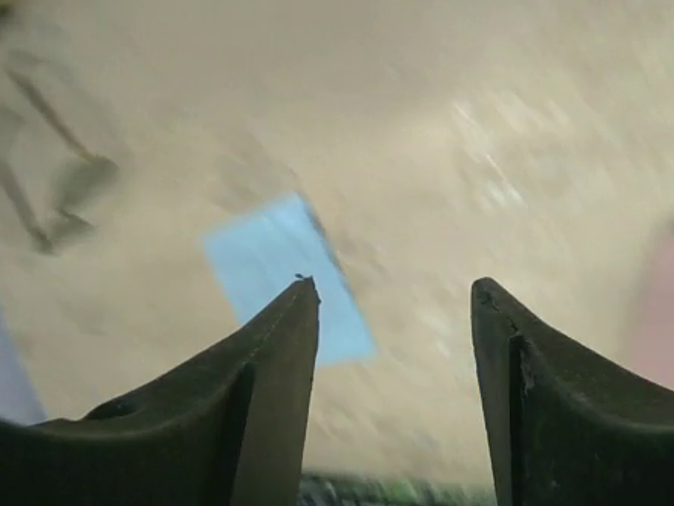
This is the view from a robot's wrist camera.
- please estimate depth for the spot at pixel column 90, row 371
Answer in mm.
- 746 mm
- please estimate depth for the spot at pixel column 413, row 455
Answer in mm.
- 488 mm
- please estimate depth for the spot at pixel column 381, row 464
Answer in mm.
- 514 mm
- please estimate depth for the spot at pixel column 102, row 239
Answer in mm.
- 630 mm
